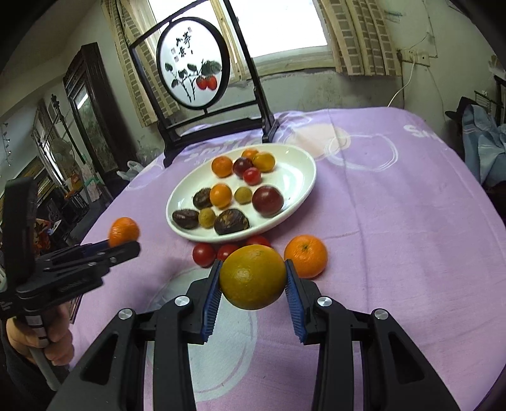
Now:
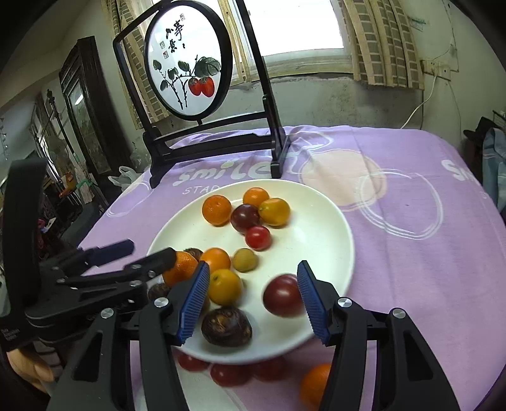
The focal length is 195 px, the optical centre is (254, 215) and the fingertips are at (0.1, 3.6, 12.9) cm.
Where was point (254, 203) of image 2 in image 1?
[249, 157]
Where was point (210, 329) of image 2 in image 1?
[219, 224]
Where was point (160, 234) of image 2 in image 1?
[176, 188]
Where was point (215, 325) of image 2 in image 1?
[222, 222]
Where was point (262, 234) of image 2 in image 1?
[254, 173]
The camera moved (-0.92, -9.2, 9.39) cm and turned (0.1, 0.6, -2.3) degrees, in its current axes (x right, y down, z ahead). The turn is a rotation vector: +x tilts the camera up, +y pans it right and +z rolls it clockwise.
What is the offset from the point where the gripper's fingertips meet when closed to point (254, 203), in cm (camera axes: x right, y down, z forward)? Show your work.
Same point in image 1: (249, 157)
Lens distortion: small
With the camera's turn undone = (249, 157) rotated by (-0.1, -0.6, 2.3) degrees = (249, 157)
Parallax in y = 157 − 203 = -46 px
Pixels from centre = 157 − 215 = -58 px
Depth = (focal length × move down − pixels from centre × move ahead) / parallax = (195 × (-9.2) − (-58) × 9.39) / (-46) = (-1794 − (-544.62)) / (-46) = -1249.38 / (-46) = 27.2 cm
Right of the camera = (x − centre x) × depth / focal length = (254 − 254) × 27.2 / 195 = 0.0 cm
Down from the camera = (y − centre y) × depth / focal length = (203 − 215) × 27.2 / 195 = -1.7 cm
Offset = (right, down, depth) − fingertips = (0.0, -1.7, 27.2) − (0.1, 3.6, 12.9) = (-0.1, -5.3, 14.3) cm
Between the fingers? no
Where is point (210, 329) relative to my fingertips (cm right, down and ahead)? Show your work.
Same point in image 1: (219, 224)
Lens distortion: too large to triangulate
Depth ≈ 14.7 cm
Right of the camera ≈ -3.8 cm
Down from the camera ≈ 10.0 cm
Offset = (right, down, depth) − fingertips = (-3.8, 10.0, 14.7) − (0.1, 3.6, 12.9) = (-3.9, 6.4, 1.8) cm
Between the fingers? no
